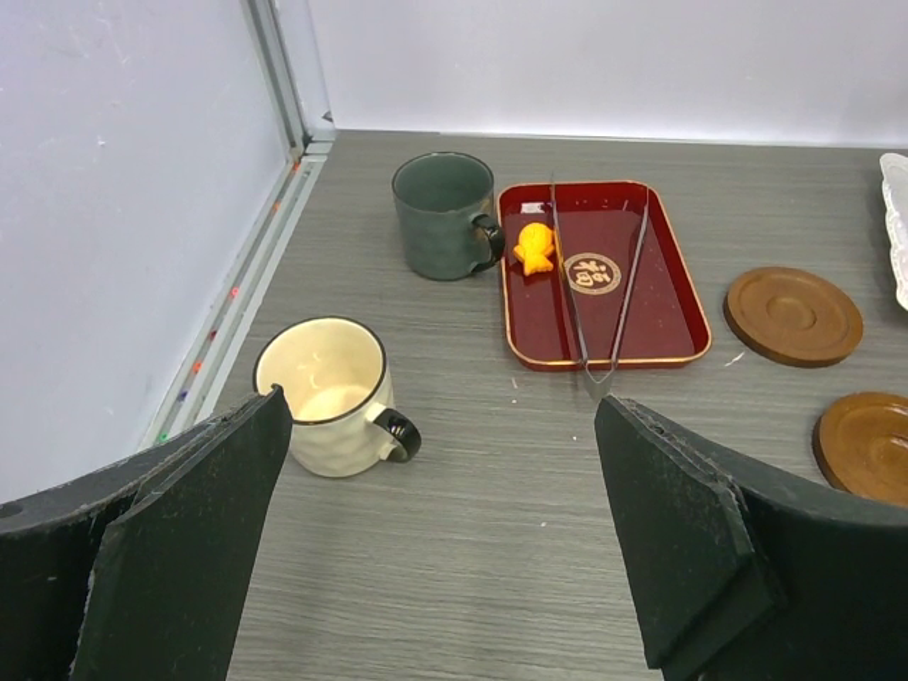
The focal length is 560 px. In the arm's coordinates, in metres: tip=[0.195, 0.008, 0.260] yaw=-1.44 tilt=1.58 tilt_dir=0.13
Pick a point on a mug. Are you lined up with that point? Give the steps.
Mug: at (327, 361)
Spot straight below the gripper: (464, 637)
Error right in the picture ~ -0.096 m
Error up in the picture ~ 0.174 m
Picture right, in the arm's axes = (cos(yaw), sin(yaw)) = (cos(-1.44), sin(-1.44)) = (0.130, -0.991)
Picture up, in the arm's axes = (-sin(yaw), cos(yaw)) = (0.991, 0.130)
Move = error right * picture right + error up * picture up = -0.096 * (0.130, -0.991) + 0.174 * (0.991, 0.130) = (0.160, 0.118) m
Goal = tip + move = (0.195, 0.008) + (0.160, 0.118) = (0.355, 0.126) m
Length of the move = sqrt(0.160**2 + 0.118**2) = 0.199 m
Lined up (within 0.02 m)? 0.199 >= 0.02, so no
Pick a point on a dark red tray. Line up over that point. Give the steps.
Dark red tray: at (667, 332)
Spot straight below the gripper: (464, 637)
Error right in the picture ~ 0.179 m
Error up in the picture ~ 0.231 m
Picture right, in the arm's axes = (cos(yaw), sin(yaw)) = (cos(-1.44), sin(-1.44)) = (0.130, -0.991)
Picture up, in the arm's axes = (-sin(yaw), cos(yaw)) = (0.991, 0.130)
Move = error right * picture right + error up * picture up = 0.179 * (0.130, -0.991) + 0.231 * (0.991, 0.130) = (0.252, -0.147) m
Goal = tip + move = (0.195, 0.008) + (0.252, -0.147) = (0.447, -0.139) m
Length of the move = sqrt(0.252**2 + (-0.147)**2) = 0.292 m
Lined up already (within 0.02 m)? 0.292 >= 0.02, so no
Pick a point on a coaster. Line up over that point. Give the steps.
Coaster: at (786, 312)
Spot straight below the gripper: (464, 637)
Error right in the picture ~ 0.285 m
Error up in the picture ~ 0.245 m
Picture right, in the arm's axes = (cos(yaw), sin(yaw)) = (cos(-1.44), sin(-1.44)) = (0.130, -0.991)
Picture up, in the arm's axes = (-sin(yaw), cos(yaw)) = (0.991, 0.130)
Move = error right * picture right + error up * picture up = 0.285 * (0.130, -0.991) + 0.245 * (0.991, 0.130) = (0.280, -0.251) m
Goal = tip + move = (0.195, 0.008) + (0.280, -0.251) = (0.475, -0.243) m
Length of the move = sqrt(0.280**2 + (-0.251)**2) = 0.376 m
Lined up already (within 0.02 m)? 0.376 >= 0.02, so no
